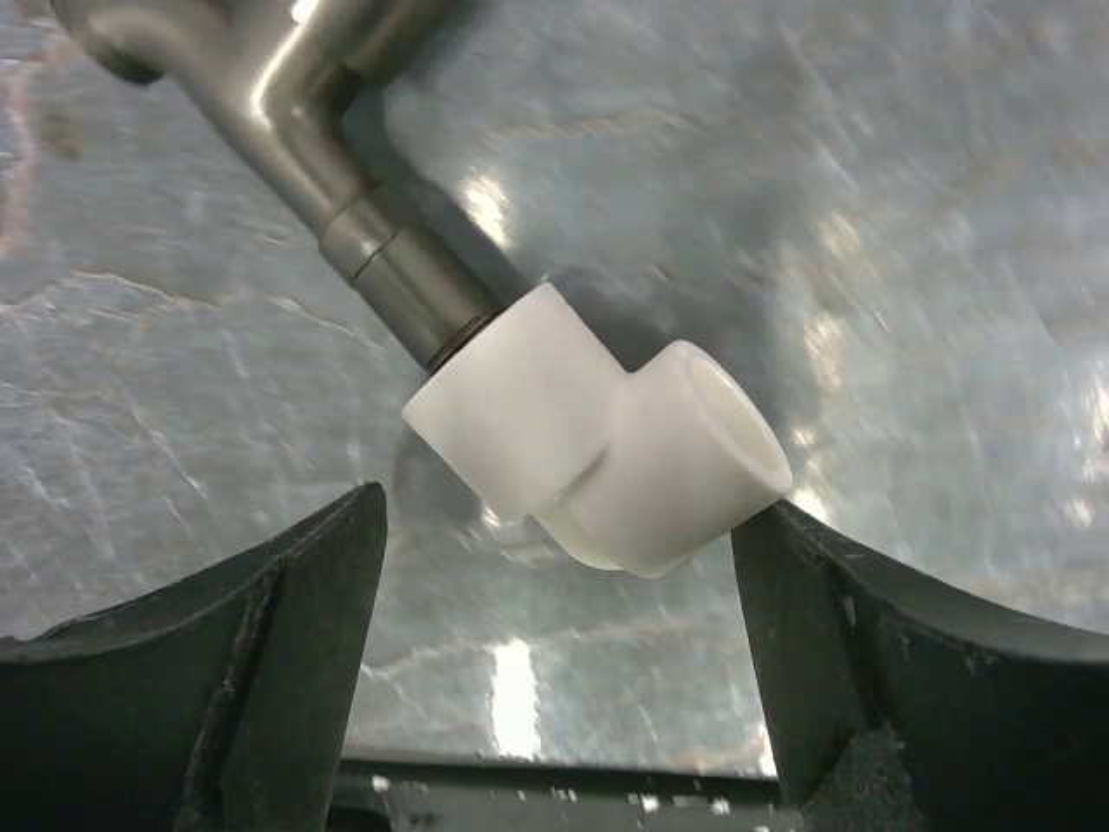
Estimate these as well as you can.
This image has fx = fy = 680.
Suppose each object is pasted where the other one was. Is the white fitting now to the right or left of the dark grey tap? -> left
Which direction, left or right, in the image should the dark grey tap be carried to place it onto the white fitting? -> right
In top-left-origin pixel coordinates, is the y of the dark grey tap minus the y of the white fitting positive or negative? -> negative
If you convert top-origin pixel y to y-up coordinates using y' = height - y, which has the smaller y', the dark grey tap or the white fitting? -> the white fitting
